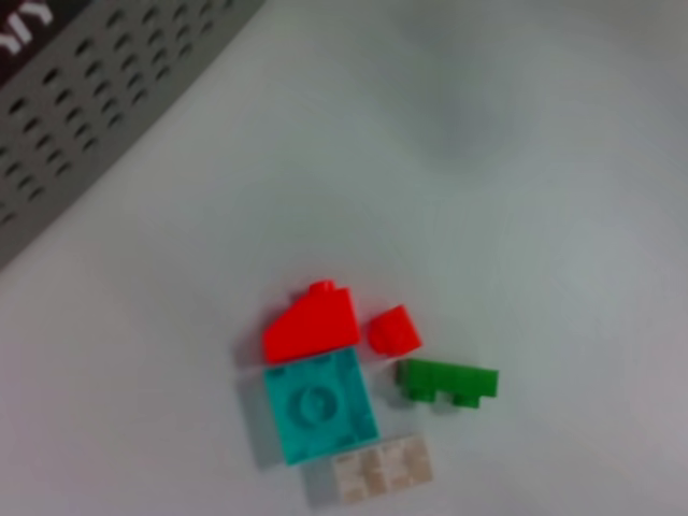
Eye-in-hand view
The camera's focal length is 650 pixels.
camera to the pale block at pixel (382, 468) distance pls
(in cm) 21.6
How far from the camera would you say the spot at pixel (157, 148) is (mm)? 231
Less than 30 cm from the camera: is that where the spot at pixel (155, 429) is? yes
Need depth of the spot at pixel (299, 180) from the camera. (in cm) 23.9
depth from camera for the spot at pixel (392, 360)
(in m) 0.232
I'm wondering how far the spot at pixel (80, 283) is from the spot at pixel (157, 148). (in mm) 53
